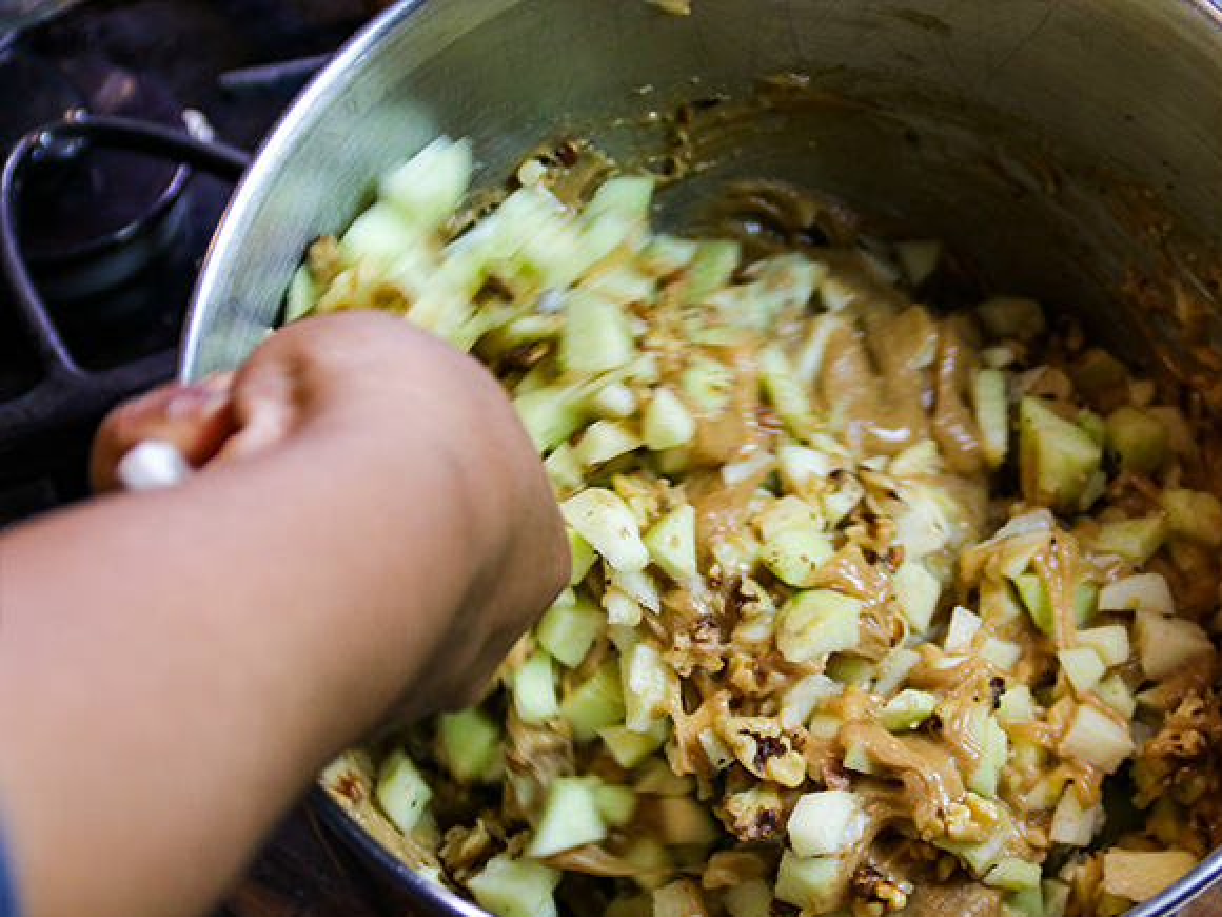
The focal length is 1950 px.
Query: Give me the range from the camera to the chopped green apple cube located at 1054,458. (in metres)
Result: 0.314
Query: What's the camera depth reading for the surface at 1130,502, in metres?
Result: 0.319
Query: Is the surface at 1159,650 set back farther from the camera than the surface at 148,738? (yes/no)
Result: Yes.
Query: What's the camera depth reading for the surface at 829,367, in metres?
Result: 0.324
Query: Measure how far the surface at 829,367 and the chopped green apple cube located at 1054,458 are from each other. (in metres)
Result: 0.041
